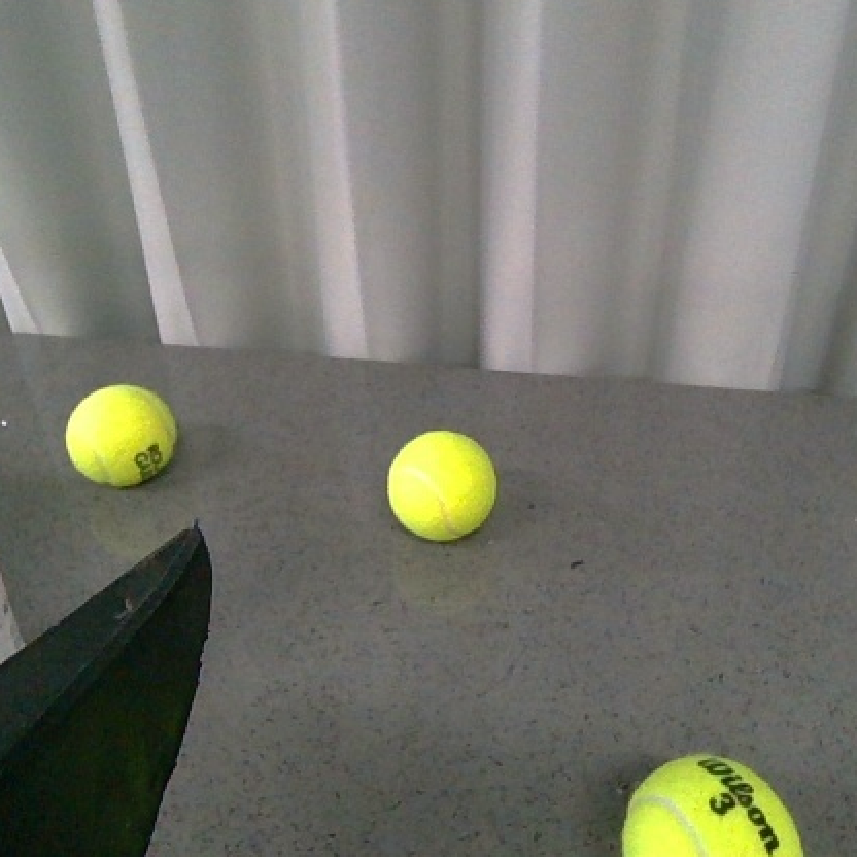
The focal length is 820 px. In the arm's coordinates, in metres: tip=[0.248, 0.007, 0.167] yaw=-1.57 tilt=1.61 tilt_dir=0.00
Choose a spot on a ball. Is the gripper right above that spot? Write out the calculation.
Ball: pixel (715, 812)
Spot straight below the gripper: below the picture
Offset right in the picture ≈ 0.076 m
Offset up in the picture ≈ 0.113 m
Picture right, in the arm's axes = (cos(yaw), sin(yaw)) = (cos(-1.57), sin(-1.57)) = (0.001, -1.000)
Picture up, in the arm's axes = (-sin(yaw), cos(yaw)) = (1.000, 0.001)
Move = offset right × picture right + offset up × picture up = 0.076 × (0.001, -1.000) + 0.113 × (1.000, 0.001) = (0.113, -0.076) m
Goal = tip + move = (0.248, 0.007) + (0.113, -0.076) = (0.361, -0.069) m
Length of the move = √(0.113² + (-0.076)²) = 0.136 m
Lined up (within 0.02 m)? 0.136 ≥ 0.02, so no
